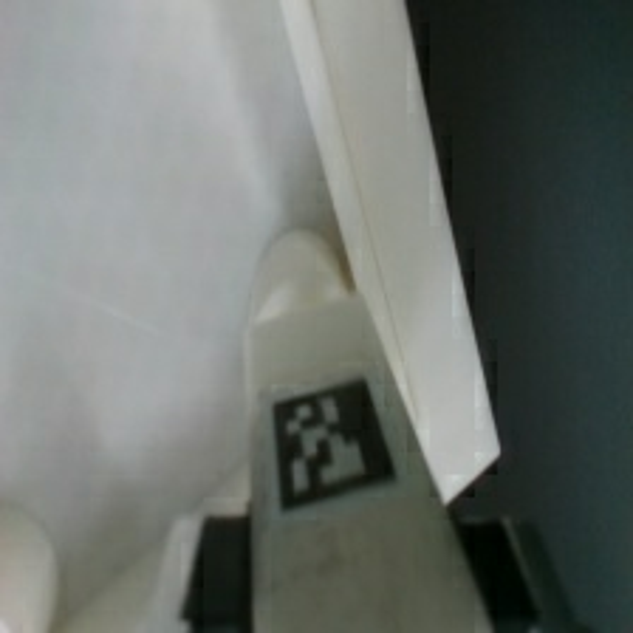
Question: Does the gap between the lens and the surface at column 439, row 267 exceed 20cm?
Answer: No

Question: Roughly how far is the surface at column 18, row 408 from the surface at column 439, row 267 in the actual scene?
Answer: 13cm

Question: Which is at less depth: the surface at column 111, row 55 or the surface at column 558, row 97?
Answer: The surface at column 111, row 55

